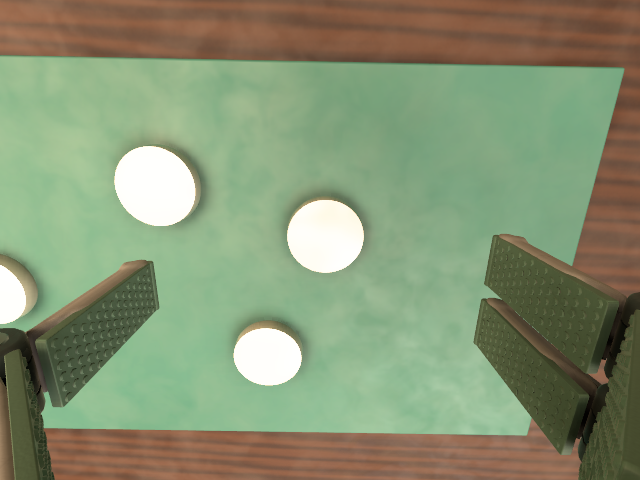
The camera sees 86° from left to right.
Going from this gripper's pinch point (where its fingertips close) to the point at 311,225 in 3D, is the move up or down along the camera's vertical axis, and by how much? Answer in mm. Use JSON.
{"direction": "up", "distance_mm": 35}

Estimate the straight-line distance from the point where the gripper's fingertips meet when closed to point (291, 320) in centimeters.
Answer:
14.5

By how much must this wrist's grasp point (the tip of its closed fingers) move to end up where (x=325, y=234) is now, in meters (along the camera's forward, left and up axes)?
(0.093, -0.004, 0.029)

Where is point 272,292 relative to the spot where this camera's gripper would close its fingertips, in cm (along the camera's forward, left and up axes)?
(12.6, 4.1, -2.2)

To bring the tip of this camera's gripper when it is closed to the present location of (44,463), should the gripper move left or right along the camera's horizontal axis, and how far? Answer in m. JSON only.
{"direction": "left", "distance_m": 0.057}

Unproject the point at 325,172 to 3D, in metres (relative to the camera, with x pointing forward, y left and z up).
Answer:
(0.267, -0.004, 0.052)

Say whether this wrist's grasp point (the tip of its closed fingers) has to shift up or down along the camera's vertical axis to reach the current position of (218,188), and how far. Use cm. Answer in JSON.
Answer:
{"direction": "up", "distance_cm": 6.5}

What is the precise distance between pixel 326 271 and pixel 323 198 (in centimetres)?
5.9

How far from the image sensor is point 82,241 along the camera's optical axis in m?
0.28

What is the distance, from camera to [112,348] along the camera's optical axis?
0.14 m

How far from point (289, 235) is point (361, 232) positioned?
56 mm

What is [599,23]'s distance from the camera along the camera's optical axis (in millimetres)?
243

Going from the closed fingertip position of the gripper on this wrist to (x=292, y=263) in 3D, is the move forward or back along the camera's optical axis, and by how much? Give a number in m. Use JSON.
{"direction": "forward", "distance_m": 0.117}

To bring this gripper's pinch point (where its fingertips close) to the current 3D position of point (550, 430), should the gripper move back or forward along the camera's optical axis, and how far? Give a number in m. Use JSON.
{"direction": "back", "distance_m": 0.051}

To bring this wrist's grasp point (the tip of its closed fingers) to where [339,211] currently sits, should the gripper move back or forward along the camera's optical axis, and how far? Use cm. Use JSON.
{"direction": "forward", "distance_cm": 8.8}

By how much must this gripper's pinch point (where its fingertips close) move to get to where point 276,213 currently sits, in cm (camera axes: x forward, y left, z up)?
(10.3, 3.5, 4.6)

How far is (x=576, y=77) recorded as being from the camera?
0.25 metres

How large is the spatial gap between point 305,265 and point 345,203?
59 millimetres

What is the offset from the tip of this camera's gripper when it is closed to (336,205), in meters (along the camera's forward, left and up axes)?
(0.087, -0.013, 0.050)

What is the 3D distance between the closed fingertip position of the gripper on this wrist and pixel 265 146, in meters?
0.14
